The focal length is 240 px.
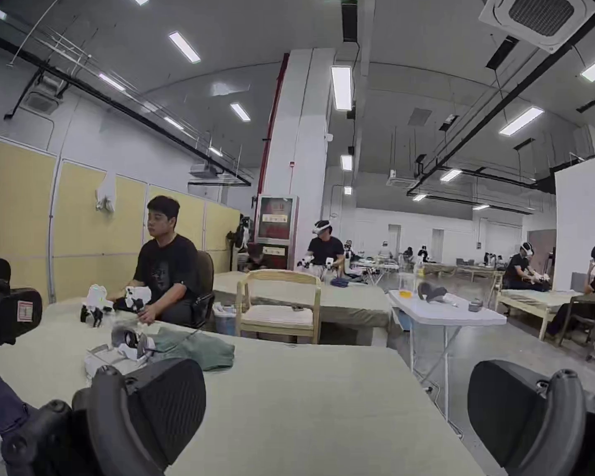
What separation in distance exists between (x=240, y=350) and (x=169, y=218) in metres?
0.940

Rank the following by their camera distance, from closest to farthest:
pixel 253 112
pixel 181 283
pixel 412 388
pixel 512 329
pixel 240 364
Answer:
1. pixel 412 388
2. pixel 240 364
3. pixel 181 283
4. pixel 512 329
5. pixel 253 112

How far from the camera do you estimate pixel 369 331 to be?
70.63 inches

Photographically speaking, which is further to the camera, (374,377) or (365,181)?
(365,181)

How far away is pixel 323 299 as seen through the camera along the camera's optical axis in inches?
77.26

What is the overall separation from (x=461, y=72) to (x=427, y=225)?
590.3cm

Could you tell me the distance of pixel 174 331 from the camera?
2.823 ft

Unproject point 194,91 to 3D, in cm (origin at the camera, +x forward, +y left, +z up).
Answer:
(553.0, 305.0, 409.7)

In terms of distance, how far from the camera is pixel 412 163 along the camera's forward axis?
29.468 feet

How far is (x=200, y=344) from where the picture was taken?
790mm

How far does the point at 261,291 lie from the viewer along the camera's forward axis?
209.5 cm

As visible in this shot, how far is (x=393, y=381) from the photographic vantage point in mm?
672

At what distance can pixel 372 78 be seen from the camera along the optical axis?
15.788ft

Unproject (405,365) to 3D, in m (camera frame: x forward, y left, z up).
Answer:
(0.781, -0.417, -0.515)

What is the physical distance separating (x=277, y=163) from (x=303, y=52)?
2.810 m

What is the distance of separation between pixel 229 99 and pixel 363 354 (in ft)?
25.124

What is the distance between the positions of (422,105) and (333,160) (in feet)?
13.244

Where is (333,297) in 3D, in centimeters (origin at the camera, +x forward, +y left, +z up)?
(204.5, -31.2, -53.1)

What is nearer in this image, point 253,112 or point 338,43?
point 338,43

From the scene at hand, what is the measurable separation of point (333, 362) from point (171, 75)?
7.763m

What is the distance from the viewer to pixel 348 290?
93.22 inches

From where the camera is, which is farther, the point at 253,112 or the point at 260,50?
the point at 253,112

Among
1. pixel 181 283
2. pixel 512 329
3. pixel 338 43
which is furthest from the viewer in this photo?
pixel 338 43
